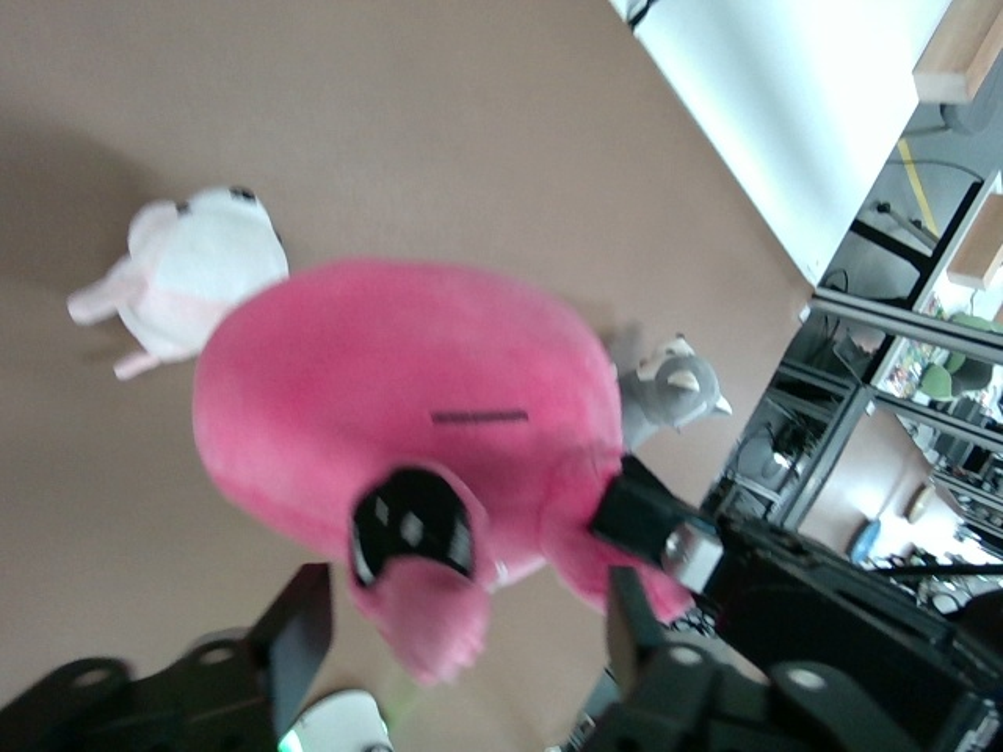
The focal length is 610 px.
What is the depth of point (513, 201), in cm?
69.3
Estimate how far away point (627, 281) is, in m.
0.865
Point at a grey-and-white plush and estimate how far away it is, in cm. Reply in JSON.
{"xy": [674, 390], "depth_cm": 79.4}
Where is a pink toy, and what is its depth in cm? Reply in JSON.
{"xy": [412, 419], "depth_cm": 25.7}
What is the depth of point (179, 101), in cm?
46.5
